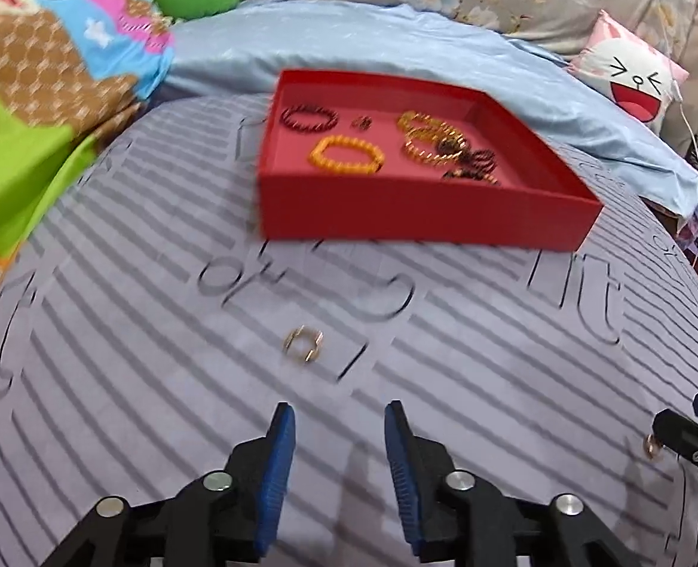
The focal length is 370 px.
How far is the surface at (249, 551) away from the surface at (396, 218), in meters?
About 0.193 m.
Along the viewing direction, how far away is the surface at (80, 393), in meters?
About 0.140 m.
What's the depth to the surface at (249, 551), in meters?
About 0.058 m.
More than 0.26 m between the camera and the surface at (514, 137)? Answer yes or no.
Yes.
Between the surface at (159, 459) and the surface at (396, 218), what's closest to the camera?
The surface at (159, 459).
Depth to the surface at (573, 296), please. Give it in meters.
About 0.225 m.
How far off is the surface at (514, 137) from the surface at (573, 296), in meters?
About 0.192 m.
